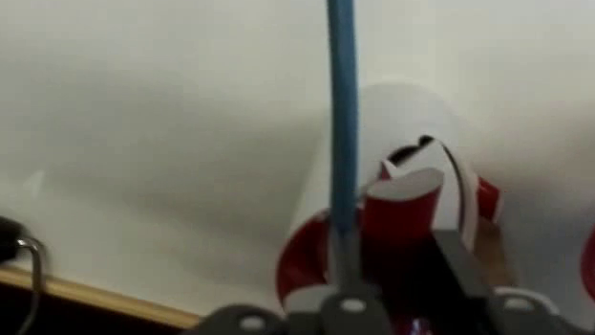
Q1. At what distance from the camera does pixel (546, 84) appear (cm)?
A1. 34.1 centimetres

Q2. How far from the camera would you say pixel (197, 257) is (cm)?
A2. 42.4 centimetres

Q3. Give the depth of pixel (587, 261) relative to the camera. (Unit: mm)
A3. 347 millimetres

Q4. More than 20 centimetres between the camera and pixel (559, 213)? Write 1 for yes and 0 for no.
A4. 1

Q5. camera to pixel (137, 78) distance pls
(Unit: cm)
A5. 36.1 centimetres

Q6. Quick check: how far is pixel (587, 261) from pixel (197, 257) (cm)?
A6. 21.7 centimetres

